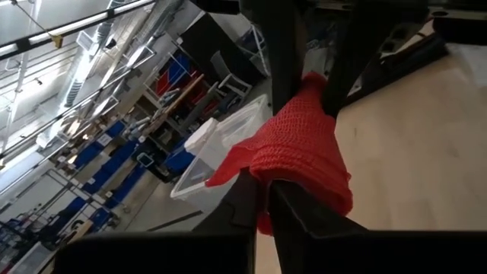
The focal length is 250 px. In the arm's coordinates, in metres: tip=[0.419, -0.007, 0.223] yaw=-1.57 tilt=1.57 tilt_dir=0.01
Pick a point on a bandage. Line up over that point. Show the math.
Bandage: at (304, 153)
Where the gripper would land: (267, 181)
Offset right in the picture: about 0.021 m
Offset up in the picture: about -0.009 m, after correcting for the viewing angle (in raw pixels, the point is above the landing spot)
Picture right, in the arm's axes = (cos(yaw), sin(yaw)) = (cos(-1.57), sin(-1.57)) = (0.001, -1.000)
Picture up, in the arm's axes = (-sin(yaw), cos(yaw)) = (1.000, 0.001)
Move = offset right * picture right + offset up * picture up = 0.021 * (0.001, -1.000) + (-0.009) * (1.000, 0.001) = (-0.009, -0.021) m
Target = tip + move = (0.419, -0.007) + (-0.009, -0.021) = (0.410, -0.028) m
Length of the move = sqrt((-0.009)^2 + (-0.021)^2) = 0.023 m
Lined up before moving (within 0.02 m)? 0.023 >= 0.02, so no
